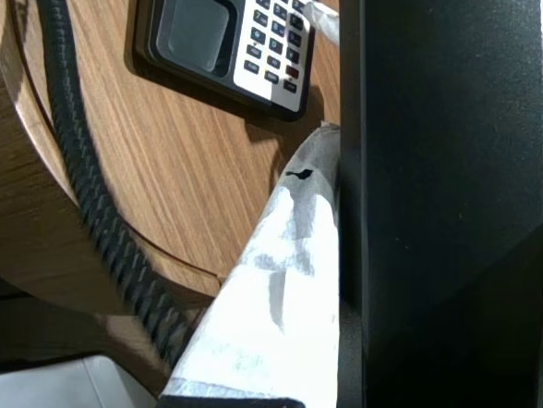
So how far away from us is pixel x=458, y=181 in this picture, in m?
About 0.110 meters
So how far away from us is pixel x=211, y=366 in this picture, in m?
About 0.085 meters
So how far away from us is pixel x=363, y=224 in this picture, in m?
About 0.113 meters
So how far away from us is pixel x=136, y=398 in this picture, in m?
About 0.754 meters
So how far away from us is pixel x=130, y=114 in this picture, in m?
About 0.403 meters
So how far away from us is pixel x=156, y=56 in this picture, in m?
About 0.392 meters
